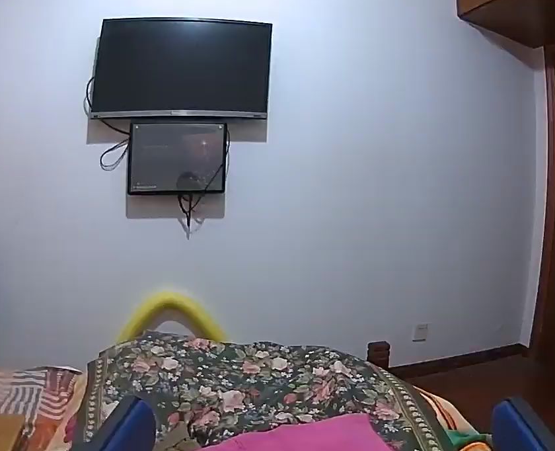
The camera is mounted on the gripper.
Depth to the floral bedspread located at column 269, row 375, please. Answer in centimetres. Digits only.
89.9
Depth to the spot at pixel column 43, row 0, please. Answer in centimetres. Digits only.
144.2
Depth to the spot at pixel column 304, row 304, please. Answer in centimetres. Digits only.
185.6
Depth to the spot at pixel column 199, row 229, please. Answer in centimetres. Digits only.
170.9
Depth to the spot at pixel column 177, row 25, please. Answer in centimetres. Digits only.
154.5
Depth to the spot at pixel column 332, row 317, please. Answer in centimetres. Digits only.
189.9
